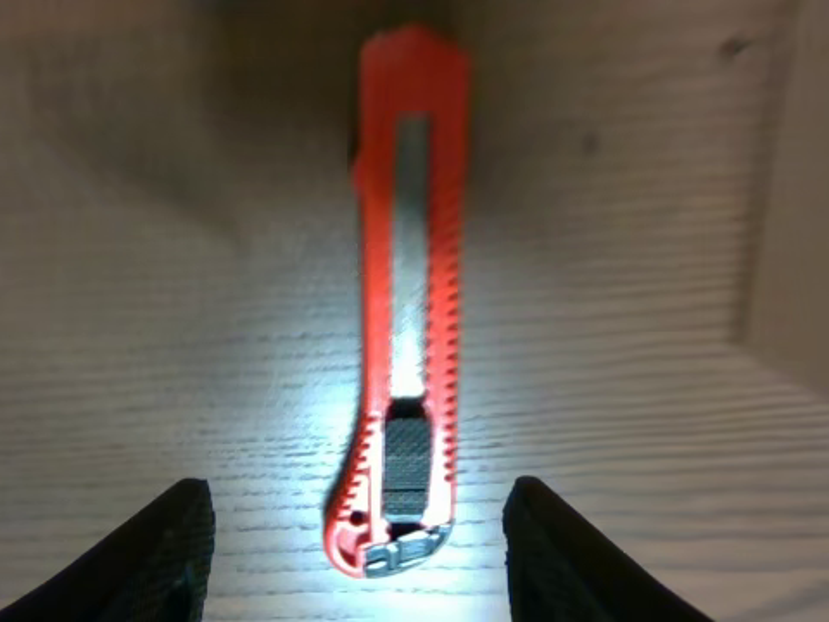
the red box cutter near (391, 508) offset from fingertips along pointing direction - 4.5cm
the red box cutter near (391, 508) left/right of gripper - Right
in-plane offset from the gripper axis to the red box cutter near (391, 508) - Right: 1.2cm; down: 4.6cm
